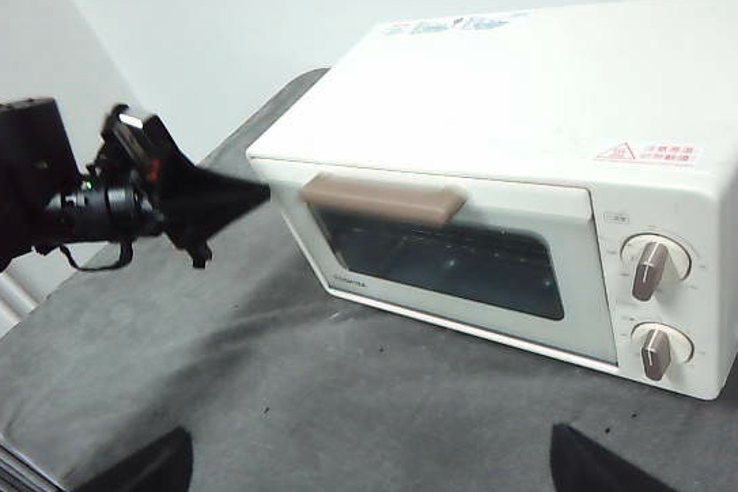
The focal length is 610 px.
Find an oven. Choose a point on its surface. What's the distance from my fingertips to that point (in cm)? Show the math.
Where the fingertips would meet: pixel (373, 445), depth: about 12.3 cm
Oven: pixel (533, 97), depth: about 41.5 cm
Ahead = object depth - fingertip depth = 41.5 - 12.3 = 29.2 cm
Right of the fingertips: about 11.0 cm
Down from the fingertips: about -16.5 cm
Distance = sqrt(ahead^2 + right^2 + down^2) = sqrt(29.2^2 + 11.0^2 + (-16.5)^2) = 35.3 cm
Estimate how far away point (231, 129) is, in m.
1.33
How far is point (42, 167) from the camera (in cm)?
47.5
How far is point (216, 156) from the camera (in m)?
1.03
